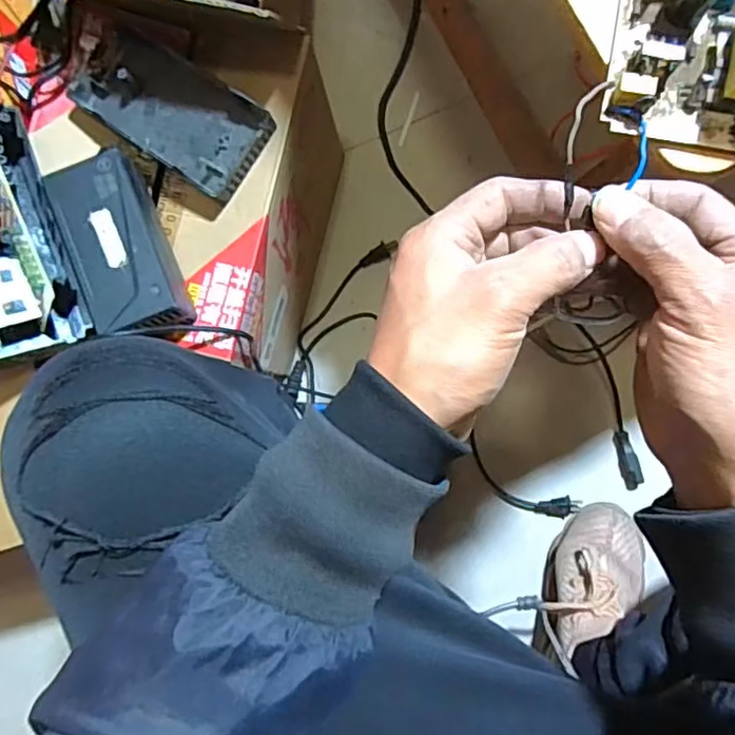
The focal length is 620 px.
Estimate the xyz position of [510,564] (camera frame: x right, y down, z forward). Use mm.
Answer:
(183, 246, 791)

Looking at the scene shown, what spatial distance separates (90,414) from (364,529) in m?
0.141

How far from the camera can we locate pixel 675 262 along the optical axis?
0.763 feet

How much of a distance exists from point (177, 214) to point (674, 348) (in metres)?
0.479

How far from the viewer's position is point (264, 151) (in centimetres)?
55.6

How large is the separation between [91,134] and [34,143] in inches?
2.46

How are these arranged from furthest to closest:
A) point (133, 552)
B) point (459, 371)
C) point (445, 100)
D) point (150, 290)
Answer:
point (445, 100) → point (150, 290) → point (133, 552) → point (459, 371)

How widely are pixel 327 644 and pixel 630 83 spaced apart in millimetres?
260

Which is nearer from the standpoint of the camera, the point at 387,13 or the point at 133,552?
the point at 133,552

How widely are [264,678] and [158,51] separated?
1.754 ft

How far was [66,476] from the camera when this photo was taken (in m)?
0.293

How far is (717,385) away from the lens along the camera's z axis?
0.741 feet

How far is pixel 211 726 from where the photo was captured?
0.793 ft

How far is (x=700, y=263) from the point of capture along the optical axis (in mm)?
230

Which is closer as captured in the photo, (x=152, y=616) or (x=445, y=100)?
(x=152, y=616)

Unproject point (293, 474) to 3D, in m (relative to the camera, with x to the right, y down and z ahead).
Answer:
(-0.029, 0.042, 0.254)

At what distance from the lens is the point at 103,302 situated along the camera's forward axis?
0.514 metres

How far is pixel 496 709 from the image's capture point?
33.7cm

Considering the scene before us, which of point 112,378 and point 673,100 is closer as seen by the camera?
point 673,100

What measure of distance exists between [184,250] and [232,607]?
0.403 meters

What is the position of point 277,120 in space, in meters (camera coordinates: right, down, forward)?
(-0.080, -0.224, 0.552)

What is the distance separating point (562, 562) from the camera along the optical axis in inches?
28.78

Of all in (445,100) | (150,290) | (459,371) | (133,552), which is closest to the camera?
(459,371)
